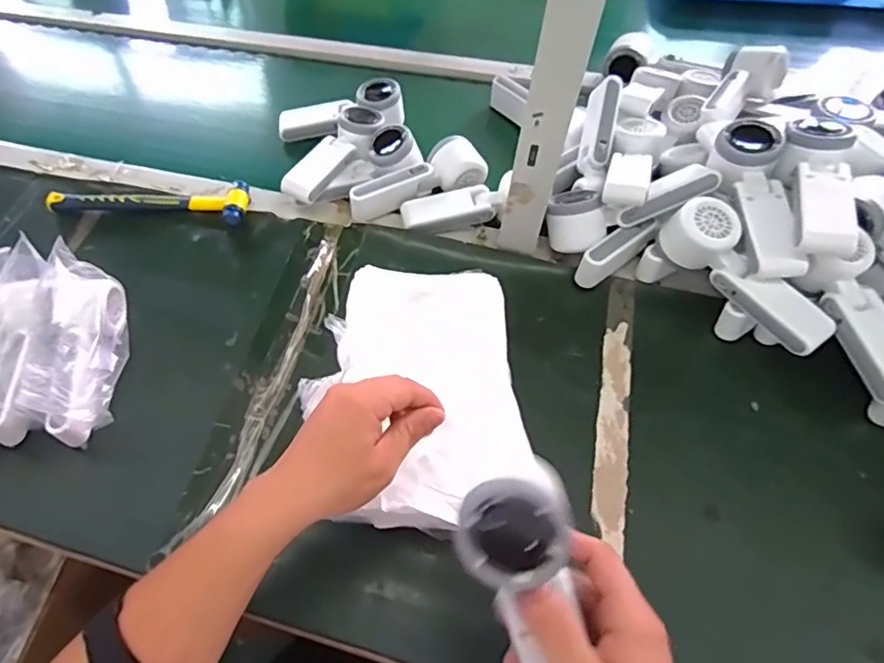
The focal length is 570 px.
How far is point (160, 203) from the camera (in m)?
0.67
